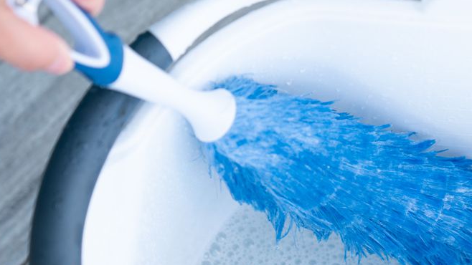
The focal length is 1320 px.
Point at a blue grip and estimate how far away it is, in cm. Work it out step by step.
Pixel: (110, 64)
Opposite edges: (101, 86), (110, 34)
Size in pixels = √((110 - 101)² + (86 - 34)²) = 53 px
Physical size ≈ 2.2 cm
Depth = focal length · physical size / size in pixels = 1320 · 2.2 / 53 = 54.8 cm
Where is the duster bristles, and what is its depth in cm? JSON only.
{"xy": [446, 225], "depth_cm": 67.6}
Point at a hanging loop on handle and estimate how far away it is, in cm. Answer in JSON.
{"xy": [77, 25], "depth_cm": 52.8}
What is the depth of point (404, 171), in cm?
65.5
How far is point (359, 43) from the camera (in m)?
0.635
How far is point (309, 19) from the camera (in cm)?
61.8
